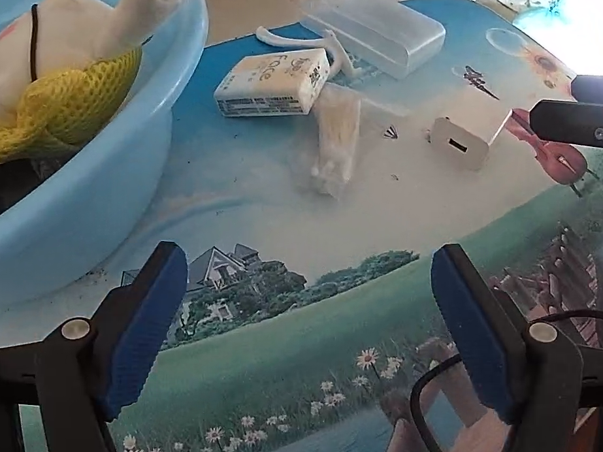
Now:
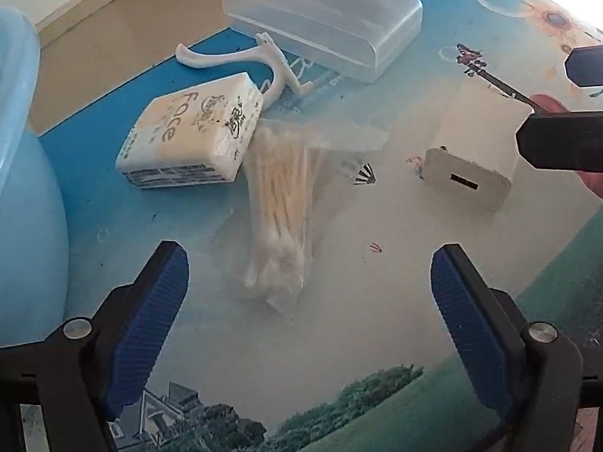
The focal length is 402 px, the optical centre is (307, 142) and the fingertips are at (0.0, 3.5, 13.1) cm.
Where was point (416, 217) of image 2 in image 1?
[423, 164]
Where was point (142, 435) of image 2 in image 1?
[206, 281]
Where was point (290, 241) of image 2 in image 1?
[343, 152]
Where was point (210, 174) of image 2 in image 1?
[293, 105]
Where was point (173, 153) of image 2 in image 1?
[270, 87]
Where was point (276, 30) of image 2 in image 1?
[337, 29]
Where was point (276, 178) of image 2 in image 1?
[336, 116]
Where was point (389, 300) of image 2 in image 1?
[400, 209]
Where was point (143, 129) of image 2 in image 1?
[240, 73]
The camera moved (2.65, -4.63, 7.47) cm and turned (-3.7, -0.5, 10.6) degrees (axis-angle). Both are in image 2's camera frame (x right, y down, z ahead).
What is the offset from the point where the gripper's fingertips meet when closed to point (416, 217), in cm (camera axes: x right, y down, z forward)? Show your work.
Match in image 1: (423, 164)
Lens distortion: small
Without the rotation = (423, 164) rotated by (3.7, 0.5, -10.6) degrees = (427, 116)
Shift in y = 116 - 217 = -101 px
Pixels from centre = 116 - 142 = -26 px
Depth = (focal length * move down - pixels from centre * move ahead) / shift = (402 * (-4.63) - (-26) * 7.47) / (-101) = (-1861.26 - (-194.22)) / (-101) = -1667.04 / (-101) = 16.5 cm
Right of the camera ≈ 4.6 cm
Down from the camera ≈ 3.2 cm
From the fingertips = (right, down, depth) - fingertips = (4.6, 3.2, 16.5) - (0.0, 3.5, 13.1) = (4.6, -0.3, 3.4) cm
Is that point where the fingertips would close? no
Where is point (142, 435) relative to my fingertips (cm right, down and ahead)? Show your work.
Match in image 1: (206, 281)
Lens distortion: too large to triangulate
Estimated depth ≈ 11.1 cm
Right of the camera ≈ -6.2 cm
Down from the camera ≈ 10.9 cm
From the fingertips = (right, down, depth) - fingertips = (-6.2, 10.9, 11.1) - (0.0, 3.5, 13.1) = (-6.2, 7.4, -2.0) cm
Is that point where the fingertips would close? no
